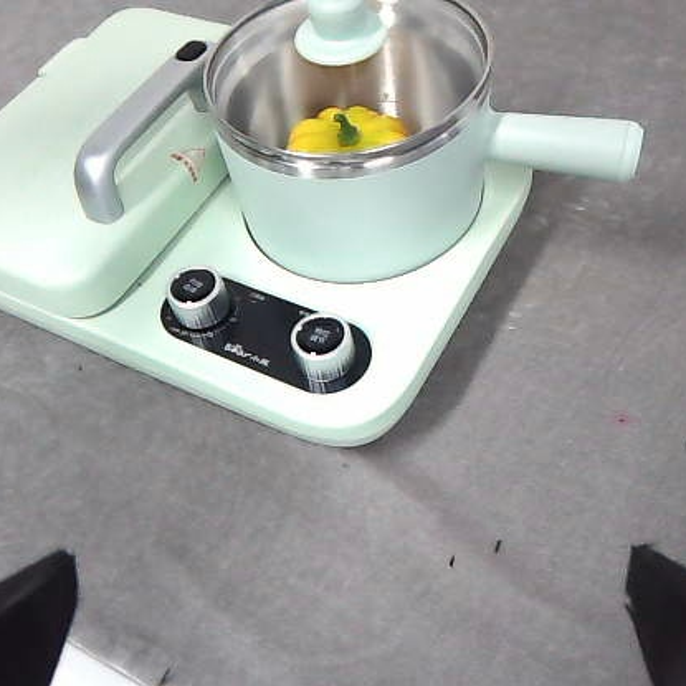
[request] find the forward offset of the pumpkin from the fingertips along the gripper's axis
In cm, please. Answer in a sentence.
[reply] The forward offset of the pumpkin from the gripper's fingertips along the gripper's axis is 35.2 cm.
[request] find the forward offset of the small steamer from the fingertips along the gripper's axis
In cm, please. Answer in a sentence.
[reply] The forward offset of the small steamer from the gripper's fingertips along the gripper's axis is 29.3 cm.
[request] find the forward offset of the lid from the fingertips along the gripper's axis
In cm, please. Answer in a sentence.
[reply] The forward offset of the lid from the gripper's fingertips along the gripper's axis is 31.8 cm.
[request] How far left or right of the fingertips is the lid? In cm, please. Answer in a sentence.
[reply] Lining my fingers up with the lid takes a sideways move of 0.3 cm left.
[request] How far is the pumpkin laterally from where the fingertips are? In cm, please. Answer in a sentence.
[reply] The left/right displacement of the pumpkin relative to the tool tip is 0.6 cm left.
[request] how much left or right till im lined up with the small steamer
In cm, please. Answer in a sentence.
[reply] Laterally, the small steamer lies away from the gripper tips by 0.6 cm right.
